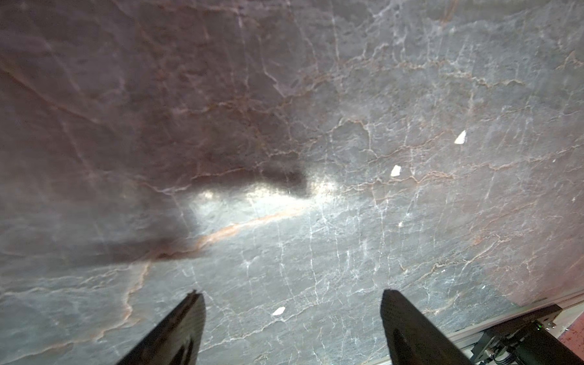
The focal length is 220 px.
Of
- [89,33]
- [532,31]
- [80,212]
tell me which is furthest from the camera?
[532,31]

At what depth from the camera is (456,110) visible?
0.399 ft

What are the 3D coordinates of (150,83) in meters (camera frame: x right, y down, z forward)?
(-0.049, -0.032, 0.075)

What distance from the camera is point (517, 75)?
0.124 m

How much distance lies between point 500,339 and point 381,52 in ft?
1.562

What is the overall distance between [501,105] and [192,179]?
180 millimetres

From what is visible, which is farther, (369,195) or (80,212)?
(369,195)

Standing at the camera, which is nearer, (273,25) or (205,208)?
(273,25)

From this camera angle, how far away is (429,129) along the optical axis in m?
0.122

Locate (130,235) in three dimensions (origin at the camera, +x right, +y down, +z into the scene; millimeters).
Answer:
(-71, 22, 97)

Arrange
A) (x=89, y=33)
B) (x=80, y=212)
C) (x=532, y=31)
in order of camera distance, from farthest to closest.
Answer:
1. (x=532, y=31)
2. (x=80, y=212)
3. (x=89, y=33)

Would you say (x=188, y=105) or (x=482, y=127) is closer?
(x=188, y=105)

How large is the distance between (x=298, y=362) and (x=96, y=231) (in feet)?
0.601

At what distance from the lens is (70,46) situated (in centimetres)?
6.5

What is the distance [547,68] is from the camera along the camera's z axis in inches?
5.09

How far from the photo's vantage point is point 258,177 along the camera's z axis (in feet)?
0.338

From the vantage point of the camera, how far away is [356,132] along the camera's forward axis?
0.354 ft

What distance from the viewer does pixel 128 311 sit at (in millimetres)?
114

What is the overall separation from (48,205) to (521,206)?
324 millimetres

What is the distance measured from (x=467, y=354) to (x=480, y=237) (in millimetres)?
280

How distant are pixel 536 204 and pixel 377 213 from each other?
0.631 feet

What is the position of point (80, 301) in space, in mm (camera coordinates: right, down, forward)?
(-98, 51, 103)

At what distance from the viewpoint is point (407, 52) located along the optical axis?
0.097 meters
